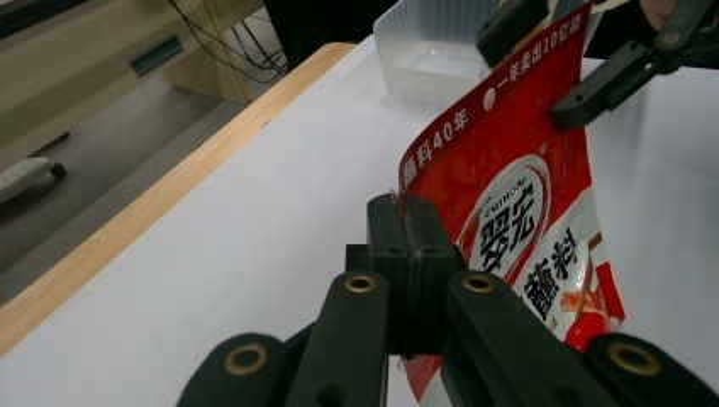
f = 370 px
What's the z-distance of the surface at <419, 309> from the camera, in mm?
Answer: Somewhere near 79mm.
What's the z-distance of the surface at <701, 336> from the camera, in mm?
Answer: Somewhere near 245mm.
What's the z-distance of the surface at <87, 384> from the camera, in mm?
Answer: Somewhere near 291mm.
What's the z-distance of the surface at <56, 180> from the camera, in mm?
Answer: Somewhere near 1536mm.
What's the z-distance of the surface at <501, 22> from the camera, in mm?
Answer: Somewhere near 220mm.
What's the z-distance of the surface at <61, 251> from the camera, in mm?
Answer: Somewhere near 1259mm.
